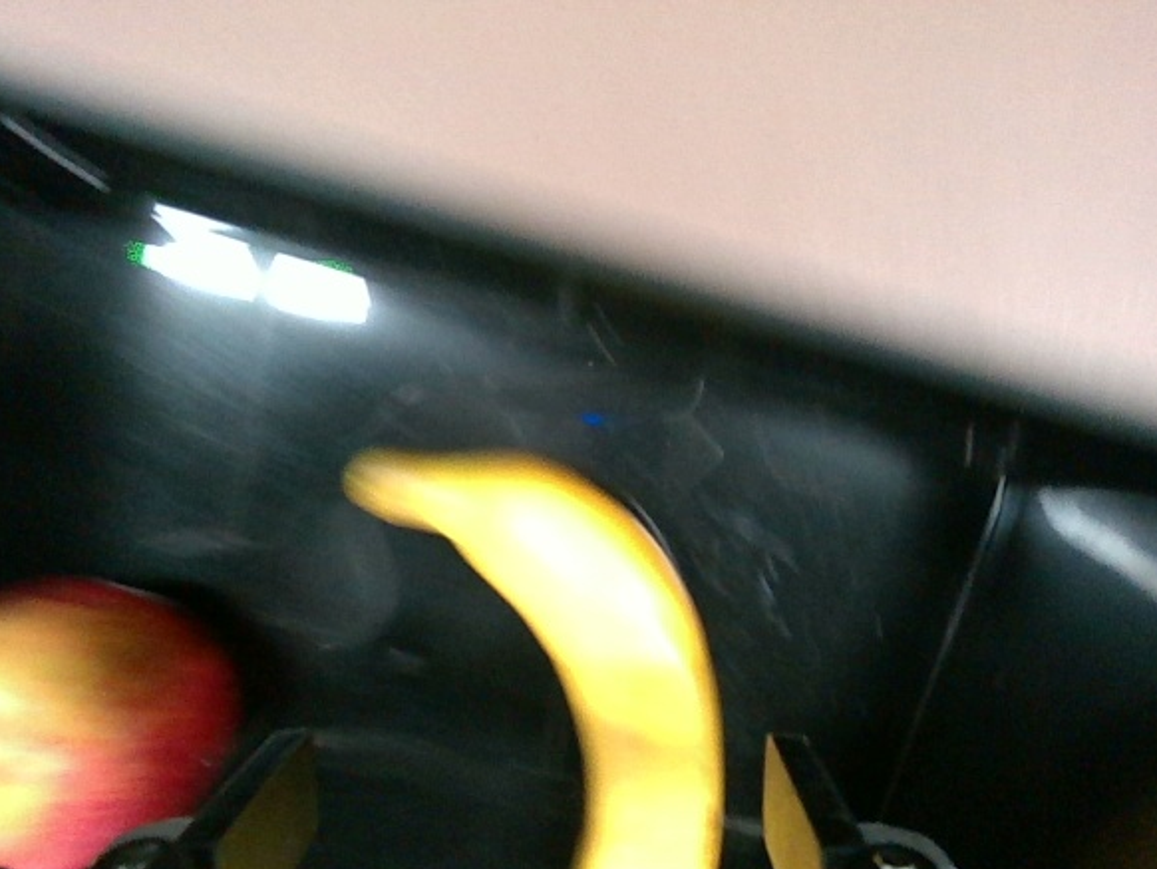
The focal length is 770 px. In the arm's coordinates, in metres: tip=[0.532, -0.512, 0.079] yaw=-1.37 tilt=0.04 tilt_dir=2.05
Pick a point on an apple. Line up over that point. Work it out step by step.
Apple: pixel (66, 718)
Going straight down, the gripper lands at: (563, 667)
Error right in the picture: about -0.109 m
Error up in the picture: about 0.011 m (measured in the arm's xy plane; from this camera angle, the point appears below the landing spot)
Picture right, in the arm's axes = (cos(yaw), sin(yaw)) = (cos(-1.37), sin(-1.37)) = (0.199, -0.980)
Picture up, in the arm's axes = (-sin(yaw), cos(yaw)) = (0.980, 0.199)
Move = error right * picture right + error up * picture up = -0.109 * (0.199, -0.980) + 0.011 * (0.980, 0.199) = (-0.011, 0.109) m
Target = tip + move = (0.532, -0.512) + (-0.011, 0.109) = (0.521, -0.403) m
Distance to move = sqrt((-0.011)^2 + 0.109^2) = 0.110 m
Lined up already (within 0.02 m)? 0.110 >= 0.02, so no
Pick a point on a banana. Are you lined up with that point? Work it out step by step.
Banana: pixel (623, 679)
Going straight down, the gripper lands at: (563, 667)
Error right in the picture: about 0.018 m
Error up in the picture: about 0.010 m
Picture right, in the arm's axes = (cos(yaw), sin(yaw)) = (cos(-1.37), sin(-1.37)) = (0.199, -0.980)
Picture up, in the arm's axes = (-sin(yaw), cos(yaw)) = (0.980, 0.199)
Move = error right * picture right + error up * picture up = 0.018 * (0.199, -0.980) + 0.010 * (0.980, 0.199) = (0.013, -0.016) m
Target = tip + move = (0.532, -0.512) + (0.013, -0.016) = (0.545, -0.528) m
Distance to move = sqrt(0.013^2 + (-0.016)^2) = 0.021 m
Lined up (within 0.02 m)? 0.021 >= 0.02, so no
